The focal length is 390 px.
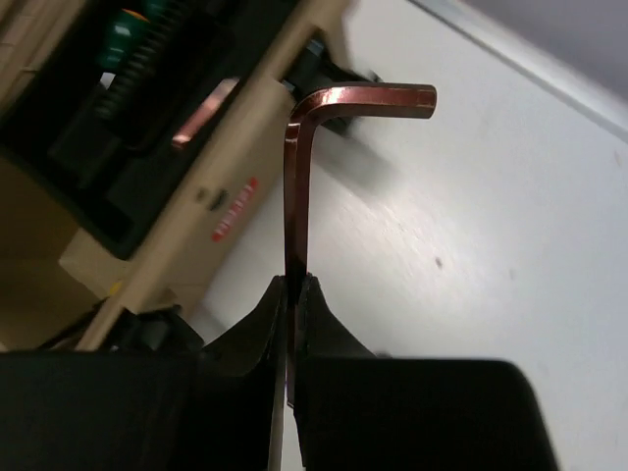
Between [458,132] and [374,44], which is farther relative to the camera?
[374,44]

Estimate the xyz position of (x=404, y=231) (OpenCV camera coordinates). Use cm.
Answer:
(10.0, -1.1, 42.5)

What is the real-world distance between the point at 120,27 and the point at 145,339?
0.289 m

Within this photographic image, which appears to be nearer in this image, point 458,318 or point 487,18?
point 458,318

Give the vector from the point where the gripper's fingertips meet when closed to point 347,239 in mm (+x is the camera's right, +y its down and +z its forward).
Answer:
(44, -18, 288)

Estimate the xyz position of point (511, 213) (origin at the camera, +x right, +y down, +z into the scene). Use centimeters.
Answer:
(20.9, -3.0, 40.4)

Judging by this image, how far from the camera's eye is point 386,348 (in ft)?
1.364

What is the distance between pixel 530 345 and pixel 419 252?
0.145 metres

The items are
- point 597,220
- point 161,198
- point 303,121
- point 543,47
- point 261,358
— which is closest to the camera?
point 261,358

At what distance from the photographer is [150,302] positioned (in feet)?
0.994

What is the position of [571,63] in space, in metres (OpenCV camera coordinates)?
(0.278, -0.193, 0.411)

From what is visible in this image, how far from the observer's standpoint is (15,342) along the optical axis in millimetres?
334

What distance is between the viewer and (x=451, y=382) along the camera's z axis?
32 millimetres

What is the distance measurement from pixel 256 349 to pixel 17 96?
40.4 cm

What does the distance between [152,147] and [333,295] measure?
23.9 cm

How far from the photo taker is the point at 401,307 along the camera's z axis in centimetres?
41.7

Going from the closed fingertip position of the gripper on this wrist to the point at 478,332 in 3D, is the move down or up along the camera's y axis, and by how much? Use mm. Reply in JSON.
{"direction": "down", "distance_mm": 78}

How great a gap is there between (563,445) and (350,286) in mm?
260

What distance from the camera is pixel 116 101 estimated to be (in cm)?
31.2

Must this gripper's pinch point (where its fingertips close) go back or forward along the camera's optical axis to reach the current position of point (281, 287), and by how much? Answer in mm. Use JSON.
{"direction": "back", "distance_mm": 22}

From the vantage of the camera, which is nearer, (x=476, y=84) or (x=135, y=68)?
(x=135, y=68)

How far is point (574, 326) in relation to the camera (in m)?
0.381

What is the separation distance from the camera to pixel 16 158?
1.089 feet

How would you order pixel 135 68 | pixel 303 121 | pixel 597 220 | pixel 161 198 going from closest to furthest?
1. pixel 303 121
2. pixel 161 198
3. pixel 135 68
4. pixel 597 220

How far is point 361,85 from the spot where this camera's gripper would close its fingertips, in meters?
0.077

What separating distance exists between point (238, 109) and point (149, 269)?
0.138 metres

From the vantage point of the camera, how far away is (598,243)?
38.4 centimetres
